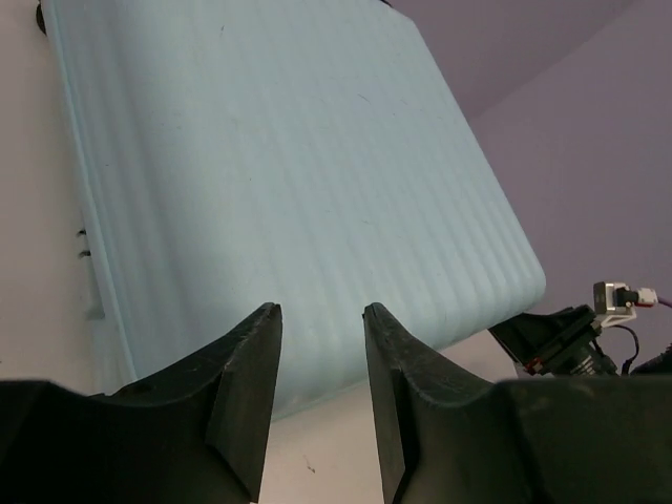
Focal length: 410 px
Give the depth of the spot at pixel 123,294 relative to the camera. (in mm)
Depth: 227mm.
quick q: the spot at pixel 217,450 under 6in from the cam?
yes
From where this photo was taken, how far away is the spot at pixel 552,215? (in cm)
It's roughly 85.4cm from the lens.
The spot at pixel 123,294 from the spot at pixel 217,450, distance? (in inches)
Around 7.2in.
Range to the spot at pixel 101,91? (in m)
Its depth is about 0.257m.
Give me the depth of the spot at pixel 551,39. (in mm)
Approximately 817mm.
